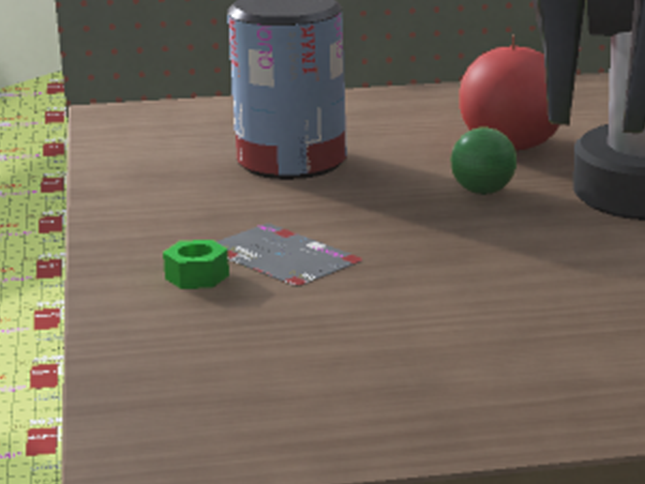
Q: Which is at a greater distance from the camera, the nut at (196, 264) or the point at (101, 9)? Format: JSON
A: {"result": "point at (101, 9)"}
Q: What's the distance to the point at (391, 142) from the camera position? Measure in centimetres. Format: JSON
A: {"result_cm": 126.6}
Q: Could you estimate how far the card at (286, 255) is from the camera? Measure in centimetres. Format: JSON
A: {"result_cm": 107.9}
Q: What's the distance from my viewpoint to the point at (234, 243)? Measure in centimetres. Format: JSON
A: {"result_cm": 110.1}
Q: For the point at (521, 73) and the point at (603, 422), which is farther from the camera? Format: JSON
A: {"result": "point at (521, 73)"}
